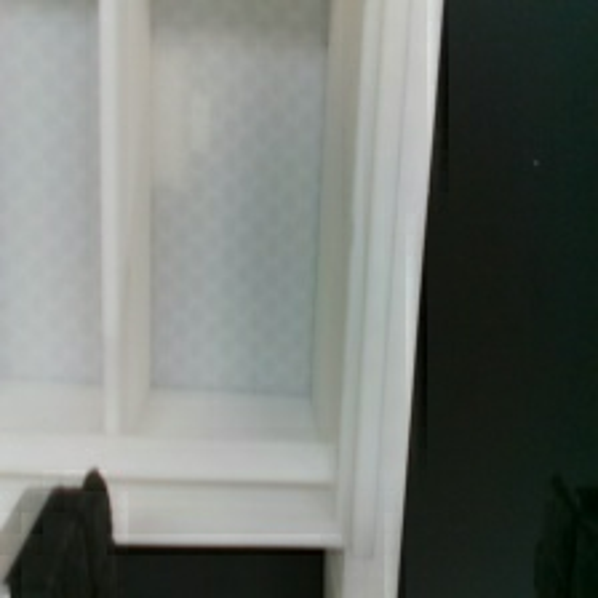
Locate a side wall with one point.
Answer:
(396, 268)

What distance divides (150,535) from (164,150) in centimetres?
7.5

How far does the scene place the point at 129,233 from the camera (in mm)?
127

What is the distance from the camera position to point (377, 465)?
4.40 inches

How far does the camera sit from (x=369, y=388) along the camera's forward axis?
0.108 meters

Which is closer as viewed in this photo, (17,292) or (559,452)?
(17,292)

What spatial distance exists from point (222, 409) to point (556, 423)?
5.65 inches

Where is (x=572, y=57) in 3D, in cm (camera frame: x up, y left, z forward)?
(5.2, -10.5, 16.5)

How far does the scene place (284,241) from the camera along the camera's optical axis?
155mm

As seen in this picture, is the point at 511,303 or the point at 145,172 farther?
the point at 511,303

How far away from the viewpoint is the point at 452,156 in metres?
0.165

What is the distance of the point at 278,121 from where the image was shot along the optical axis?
5.97 inches

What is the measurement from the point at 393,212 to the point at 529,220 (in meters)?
0.097

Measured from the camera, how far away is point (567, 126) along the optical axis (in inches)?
6.64

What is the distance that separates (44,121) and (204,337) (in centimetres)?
6.9

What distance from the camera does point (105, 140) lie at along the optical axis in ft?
0.373

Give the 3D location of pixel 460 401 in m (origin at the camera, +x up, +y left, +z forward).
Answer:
(-0.026, -0.067, 0.179)
